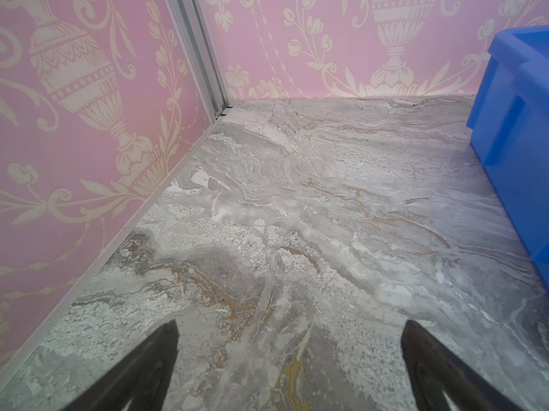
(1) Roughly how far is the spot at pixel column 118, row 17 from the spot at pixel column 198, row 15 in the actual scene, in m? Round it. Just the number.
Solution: 0.13
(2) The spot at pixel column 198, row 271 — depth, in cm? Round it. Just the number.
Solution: 20
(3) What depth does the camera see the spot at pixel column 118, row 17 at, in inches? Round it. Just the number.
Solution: 12
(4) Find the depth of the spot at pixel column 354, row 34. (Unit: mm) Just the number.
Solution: 341
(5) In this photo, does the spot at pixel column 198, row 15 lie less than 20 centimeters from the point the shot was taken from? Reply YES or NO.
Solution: NO.
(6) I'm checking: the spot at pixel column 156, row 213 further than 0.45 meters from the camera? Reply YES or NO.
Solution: NO.
